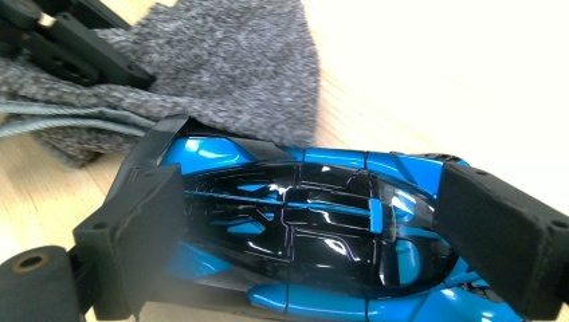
what is distance of the grey terry cloth seen at (x=222, y=74) to the camera
Answer in mm. Answer: 145 mm
Which one's nearer, pixel (x=256, y=223) or pixel (x=282, y=136)? Answer: pixel (x=256, y=223)
What's the distance to pixel (x=226, y=46) from the camera position in mm? Answer: 152 mm
Pixel (x=134, y=78) or pixel (x=122, y=153), farther from camera? Answer: pixel (x=122, y=153)
